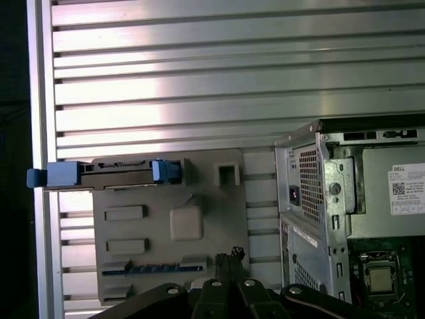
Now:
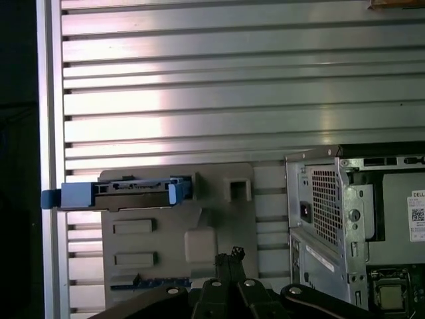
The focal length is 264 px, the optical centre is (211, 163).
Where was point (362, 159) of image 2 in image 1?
[342, 134]
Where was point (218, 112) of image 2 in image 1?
[208, 99]
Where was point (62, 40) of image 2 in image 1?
[53, 30]
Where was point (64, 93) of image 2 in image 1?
[55, 83]
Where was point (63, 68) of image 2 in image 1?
[54, 58]
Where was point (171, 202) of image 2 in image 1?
[155, 178]
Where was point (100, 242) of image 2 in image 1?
[92, 229]
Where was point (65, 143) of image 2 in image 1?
[57, 132]
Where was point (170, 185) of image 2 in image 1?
[153, 162]
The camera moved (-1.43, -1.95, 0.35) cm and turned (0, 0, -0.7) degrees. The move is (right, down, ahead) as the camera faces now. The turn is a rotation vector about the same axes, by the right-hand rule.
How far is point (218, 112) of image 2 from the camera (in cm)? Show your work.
In image 1: (208, 99)
Lens distortion: small
Without the rotation = (208, 99) rotated by (0, 0, 0.7) degrees = (209, 99)
Disparity in y = 99 − 112 = -13 px
Pixels from centre = 99 − 163 = -64 px
Depth = (focal length × move down − pixels from centre × move ahead) / disparity = (264 × (-1.95) − (-64) × 0.35) / (-13) = (-514.8 − (-22.4)) / (-13) = -492.4 / (-13) = 37.9 cm
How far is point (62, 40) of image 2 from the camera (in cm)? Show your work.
In image 1: (53, 30)
Lens distortion: small
Without the rotation = (53, 30) rotated by (0, 0, 0.7) degrees = (55, 28)
Disparity in y = 28 − 40 = -12 px
Pixels from centre = 28 − 163 = -135 px
Depth = (focal length × move down − pixels from centre × move ahead) / disparity = (264 × (-1.95) − (-135) × 0.35) / (-12) = (-514.8 − (-47.25)) / (-12) = -467.55 / (-12) = 39.0 cm
